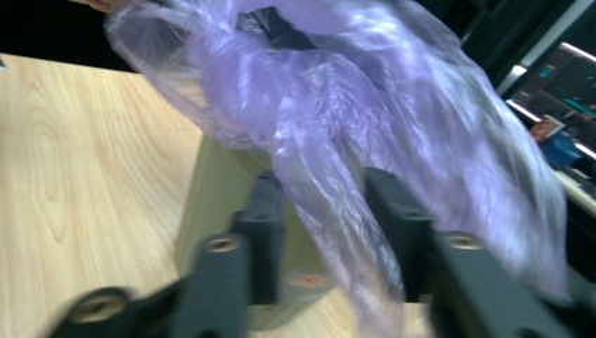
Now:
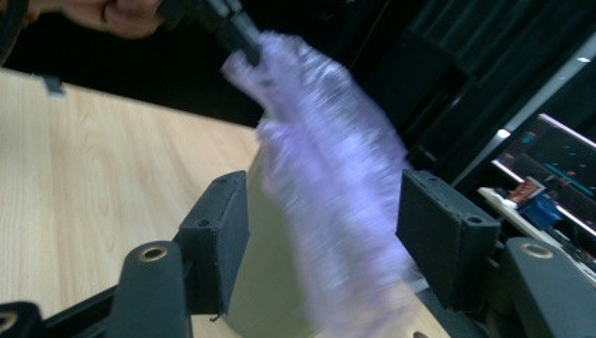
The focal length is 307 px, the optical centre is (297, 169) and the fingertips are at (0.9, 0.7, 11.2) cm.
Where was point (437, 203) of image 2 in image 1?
[382, 199]
